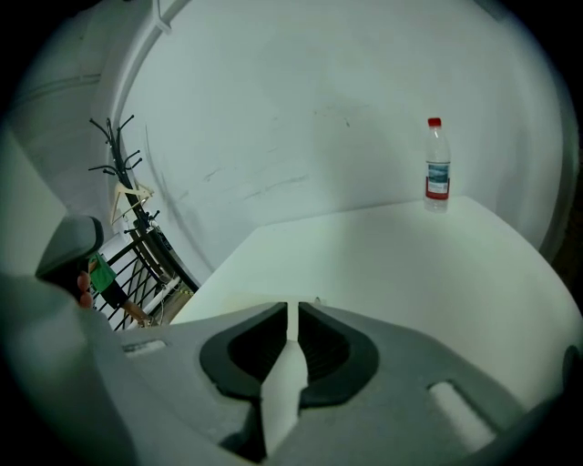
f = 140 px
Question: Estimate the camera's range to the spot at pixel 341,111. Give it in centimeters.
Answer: In this image, the depth of the spot at pixel 341,111 is roughly 30.5 centimeters.

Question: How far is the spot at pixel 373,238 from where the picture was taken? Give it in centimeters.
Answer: Looking through the camera, the spot at pixel 373,238 is about 29.7 centimeters away.

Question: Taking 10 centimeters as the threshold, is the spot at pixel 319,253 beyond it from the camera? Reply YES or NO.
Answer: YES

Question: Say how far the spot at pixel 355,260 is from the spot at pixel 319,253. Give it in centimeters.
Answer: The actual distance between the spot at pixel 355,260 and the spot at pixel 319,253 is close to 8.8 centimeters.

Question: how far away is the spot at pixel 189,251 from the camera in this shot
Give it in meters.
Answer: The spot at pixel 189,251 is at a depth of 1.005 meters.

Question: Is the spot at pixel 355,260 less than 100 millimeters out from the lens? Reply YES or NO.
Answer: NO

